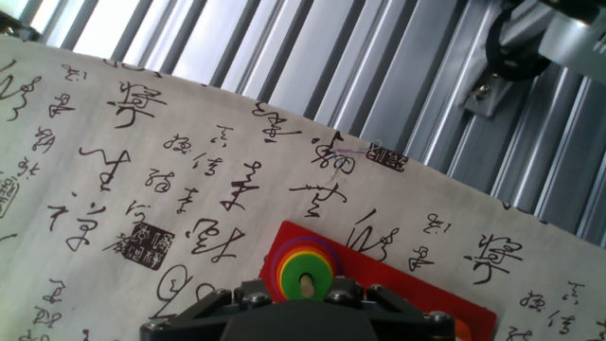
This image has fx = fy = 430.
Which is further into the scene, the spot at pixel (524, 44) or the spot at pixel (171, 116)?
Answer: I'd go with the spot at pixel (171, 116).
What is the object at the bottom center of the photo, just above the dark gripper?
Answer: It is a stack of colorful rings around a peg on a red base.
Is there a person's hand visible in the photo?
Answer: No, there is not.
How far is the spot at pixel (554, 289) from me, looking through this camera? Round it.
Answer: Maybe 13 inches.
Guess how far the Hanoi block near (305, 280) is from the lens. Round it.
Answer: 11 inches from the camera.
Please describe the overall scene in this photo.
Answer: The photo looks down on a pale surface covering printed with dark calligraphy-style characters and square seal marks. A red base holding a peg with colorful rings sits near the bottom, partly hidden by a dark gripper. Ridged, silvery metallic material runs along the top and right, with a piece of equipment in the upper right corner.
